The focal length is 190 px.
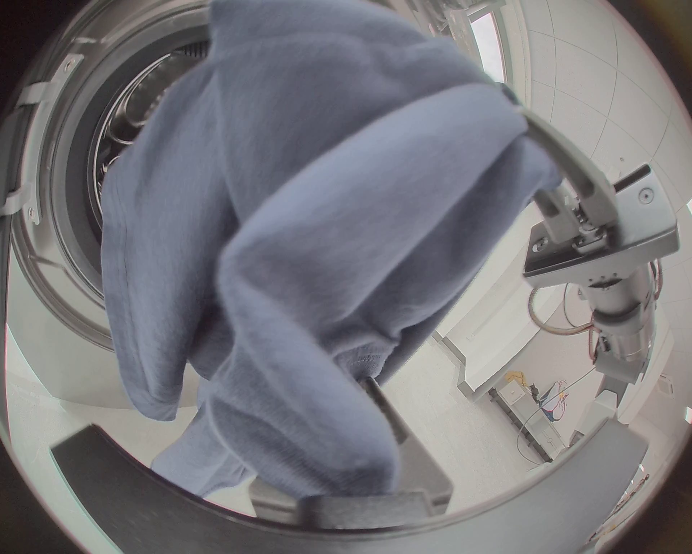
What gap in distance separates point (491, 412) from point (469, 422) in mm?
804

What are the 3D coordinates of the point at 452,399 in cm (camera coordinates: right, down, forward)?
(81.3, 94.5, 115.2)

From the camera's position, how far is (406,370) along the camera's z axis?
1096 millimetres

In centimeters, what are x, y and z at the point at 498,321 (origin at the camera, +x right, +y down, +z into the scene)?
(202.7, 59.8, 201.4)

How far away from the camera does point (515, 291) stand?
76.26 inches

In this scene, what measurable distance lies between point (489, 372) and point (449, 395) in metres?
0.49

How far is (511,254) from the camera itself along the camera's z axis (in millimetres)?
1787

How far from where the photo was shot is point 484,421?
1.15 m

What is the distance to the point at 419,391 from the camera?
0.98 metres

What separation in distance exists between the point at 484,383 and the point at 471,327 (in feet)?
3.46

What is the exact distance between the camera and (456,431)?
0.82 metres

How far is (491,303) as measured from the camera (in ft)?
6.89

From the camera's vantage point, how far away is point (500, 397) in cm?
165.6

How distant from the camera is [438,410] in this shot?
91.4 cm

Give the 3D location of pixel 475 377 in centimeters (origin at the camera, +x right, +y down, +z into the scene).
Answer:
(116.1, 91.4, 134.4)
